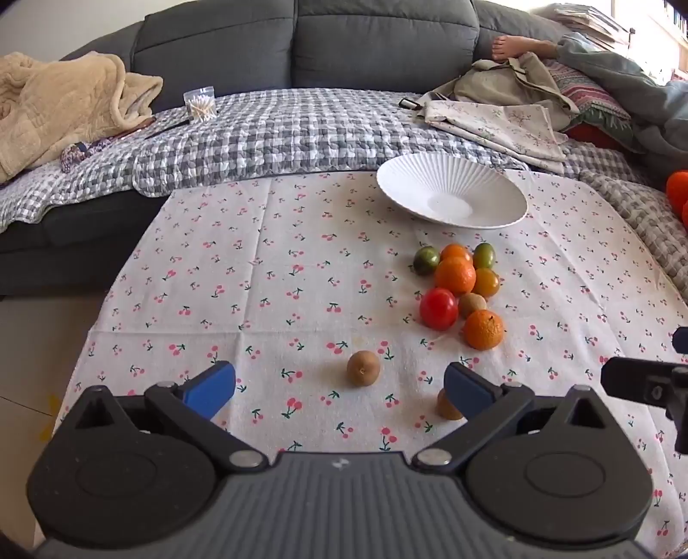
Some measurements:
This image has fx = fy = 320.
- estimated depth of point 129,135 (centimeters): 68.5
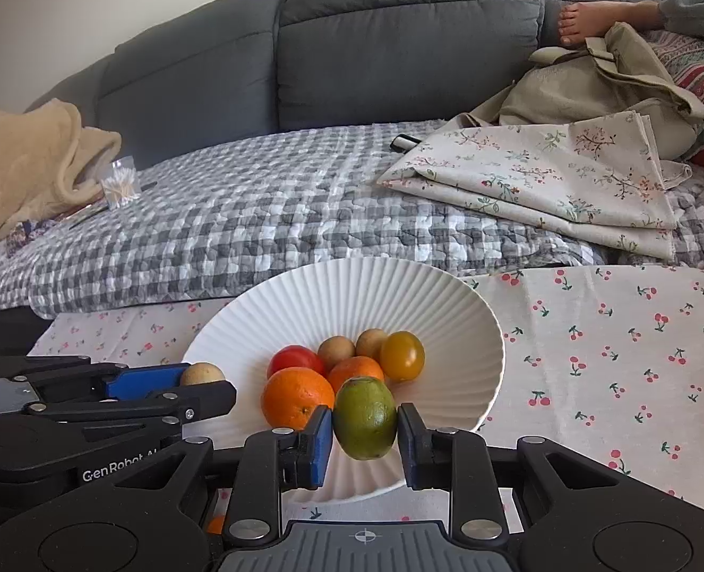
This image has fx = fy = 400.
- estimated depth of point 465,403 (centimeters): 19.9
